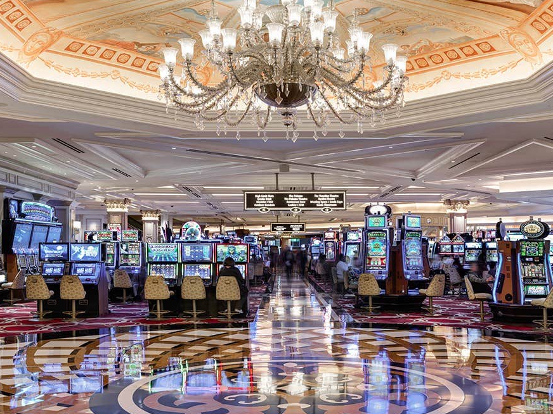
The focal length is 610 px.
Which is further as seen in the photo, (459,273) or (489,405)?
(459,273)

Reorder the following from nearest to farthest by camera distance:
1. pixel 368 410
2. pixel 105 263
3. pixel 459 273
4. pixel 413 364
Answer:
1. pixel 368 410
2. pixel 413 364
3. pixel 105 263
4. pixel 459 273

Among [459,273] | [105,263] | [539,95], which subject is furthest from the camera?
[459,273]

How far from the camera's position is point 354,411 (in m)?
4.08

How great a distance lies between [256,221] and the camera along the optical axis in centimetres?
3178

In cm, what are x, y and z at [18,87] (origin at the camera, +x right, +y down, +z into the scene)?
(-284, -132, 681)

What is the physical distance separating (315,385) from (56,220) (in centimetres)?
1173

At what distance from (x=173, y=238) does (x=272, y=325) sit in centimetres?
747

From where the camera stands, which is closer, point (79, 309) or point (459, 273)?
point (79, 309)

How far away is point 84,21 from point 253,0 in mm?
2460

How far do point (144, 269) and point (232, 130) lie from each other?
6271 millimetres

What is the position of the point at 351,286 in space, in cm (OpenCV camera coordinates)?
(148, 158, 1204)

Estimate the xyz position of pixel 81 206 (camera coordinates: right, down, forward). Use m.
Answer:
(-7.41, -0.03, 23.31)

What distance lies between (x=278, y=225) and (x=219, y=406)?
17897mm

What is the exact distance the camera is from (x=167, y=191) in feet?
58.4

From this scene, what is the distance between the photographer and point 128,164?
1251cm

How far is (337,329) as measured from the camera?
8.16 m

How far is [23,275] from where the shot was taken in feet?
42.0

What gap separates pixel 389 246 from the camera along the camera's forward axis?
1154 centimetres

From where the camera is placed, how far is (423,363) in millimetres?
5694

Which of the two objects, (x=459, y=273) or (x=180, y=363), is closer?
(x=180, y=363)

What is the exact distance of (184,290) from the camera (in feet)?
31.2

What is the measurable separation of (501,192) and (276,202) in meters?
7.84
